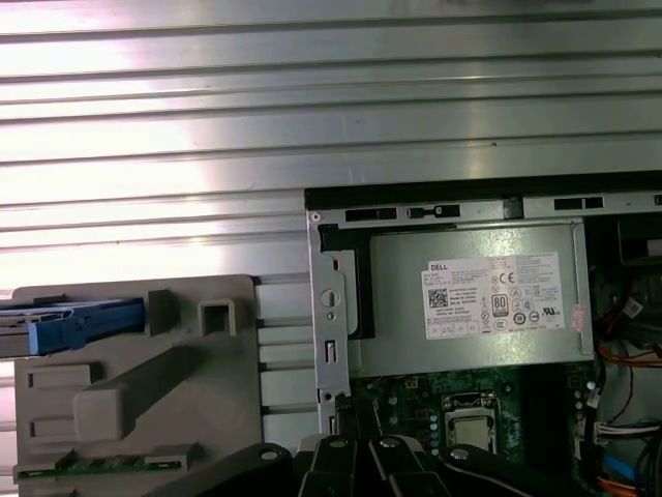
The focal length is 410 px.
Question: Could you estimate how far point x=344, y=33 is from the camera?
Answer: 38.6 centimetres

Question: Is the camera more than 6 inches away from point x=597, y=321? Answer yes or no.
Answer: Yes

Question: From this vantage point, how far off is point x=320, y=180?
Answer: 38.2 centimetres

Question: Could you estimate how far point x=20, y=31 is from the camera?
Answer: 37.9 centimetres

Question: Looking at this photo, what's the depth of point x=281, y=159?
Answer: 38.1 centimetres

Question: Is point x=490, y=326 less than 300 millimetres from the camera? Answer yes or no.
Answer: Yes

